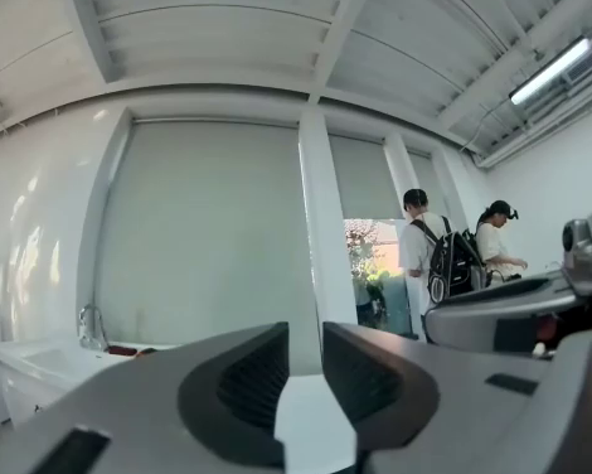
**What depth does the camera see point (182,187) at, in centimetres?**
117.4

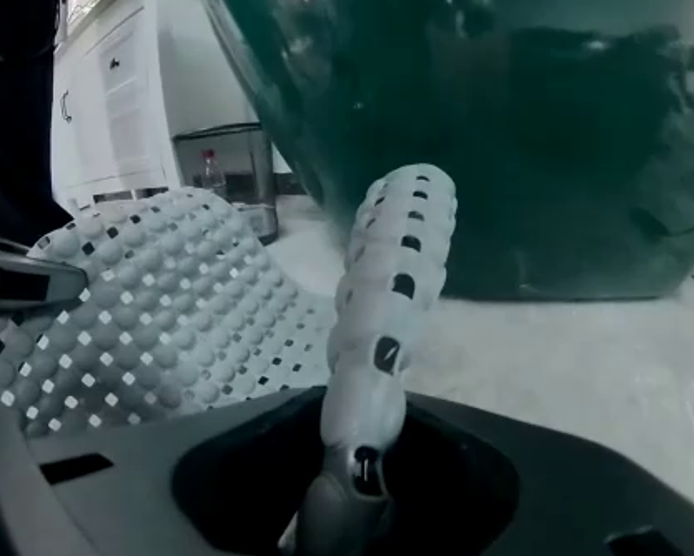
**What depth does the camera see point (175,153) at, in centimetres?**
53.7

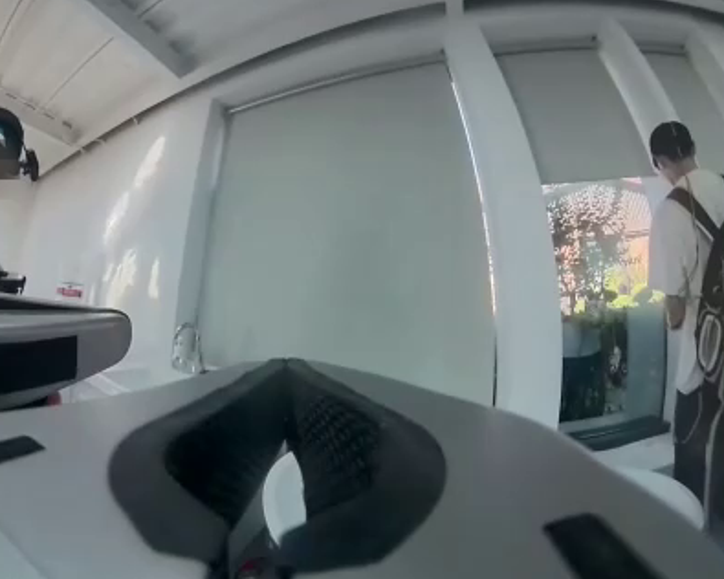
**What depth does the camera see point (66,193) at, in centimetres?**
162.6

